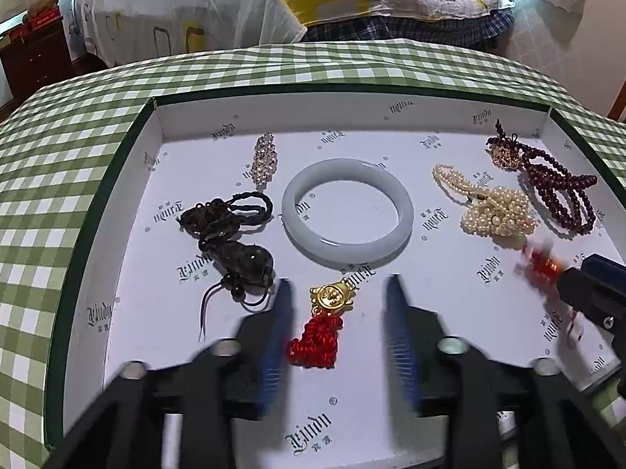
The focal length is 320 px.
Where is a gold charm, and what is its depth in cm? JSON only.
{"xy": [331, 299], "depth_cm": 13.1}
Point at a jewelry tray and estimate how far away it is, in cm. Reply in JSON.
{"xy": [141, 276], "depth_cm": 13.2}
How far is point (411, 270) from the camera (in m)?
0.15
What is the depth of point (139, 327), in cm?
11.5
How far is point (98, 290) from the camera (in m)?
0.11
